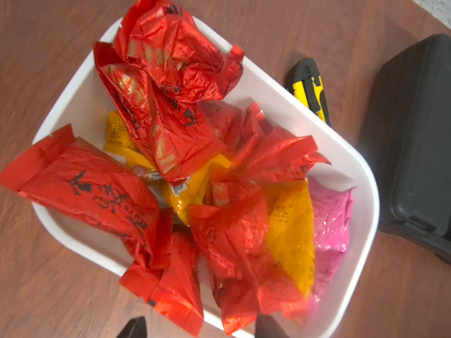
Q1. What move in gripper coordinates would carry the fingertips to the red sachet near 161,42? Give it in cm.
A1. Left: 2.6 cm / up: 10.3 cm / forward: 10.3 cm

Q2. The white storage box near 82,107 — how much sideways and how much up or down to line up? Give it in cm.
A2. Left: 8.0 cm / up: 6.8 cm

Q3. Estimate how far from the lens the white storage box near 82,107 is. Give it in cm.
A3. 15.1 cm

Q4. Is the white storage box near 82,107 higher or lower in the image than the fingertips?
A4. Higher

